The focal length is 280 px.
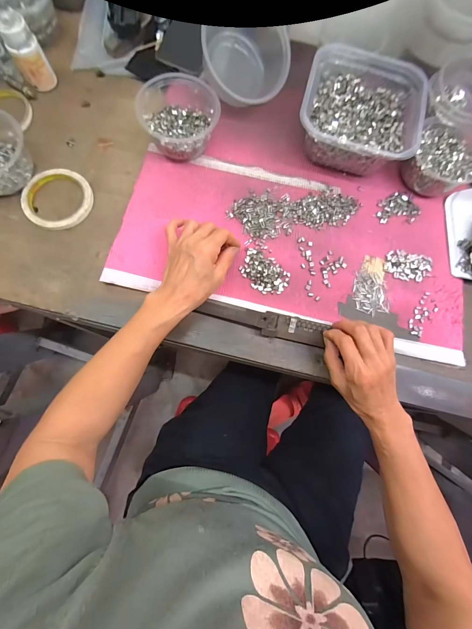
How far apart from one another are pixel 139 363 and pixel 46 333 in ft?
2.953

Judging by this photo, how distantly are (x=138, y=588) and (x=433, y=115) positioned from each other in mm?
690

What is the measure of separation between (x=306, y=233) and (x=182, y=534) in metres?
0.400

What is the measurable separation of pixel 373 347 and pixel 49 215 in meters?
0.483

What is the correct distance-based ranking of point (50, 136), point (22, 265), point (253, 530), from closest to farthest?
1. point (253, 530)
2. point (22, 265)
3. point (50, 136)

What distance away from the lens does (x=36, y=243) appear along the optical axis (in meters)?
0.410

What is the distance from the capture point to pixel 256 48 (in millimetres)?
457

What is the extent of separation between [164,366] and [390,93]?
0.948 m

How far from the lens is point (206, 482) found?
426mm

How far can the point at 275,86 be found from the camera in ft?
1.481

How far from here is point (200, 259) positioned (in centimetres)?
33.9

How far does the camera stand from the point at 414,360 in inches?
16.10

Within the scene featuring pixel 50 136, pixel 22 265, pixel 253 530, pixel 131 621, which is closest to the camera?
pixel 131 621

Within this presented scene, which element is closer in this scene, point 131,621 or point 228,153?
point 131,621

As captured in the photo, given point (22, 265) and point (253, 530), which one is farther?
point (22, 265)

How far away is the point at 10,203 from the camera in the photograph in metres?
0.418

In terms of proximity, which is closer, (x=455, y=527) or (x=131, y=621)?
(x=131, y=621)

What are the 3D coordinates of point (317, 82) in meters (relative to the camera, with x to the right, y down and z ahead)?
(0.126, -0.358, 0.438)

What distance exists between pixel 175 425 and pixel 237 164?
0.488m

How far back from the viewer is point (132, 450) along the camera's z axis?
38.93 inches

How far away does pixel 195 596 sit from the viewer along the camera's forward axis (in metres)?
0.202

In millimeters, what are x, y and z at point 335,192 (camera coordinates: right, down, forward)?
(159, -193, 451)

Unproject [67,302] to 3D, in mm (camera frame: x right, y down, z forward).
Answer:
(-236, -17, 398)
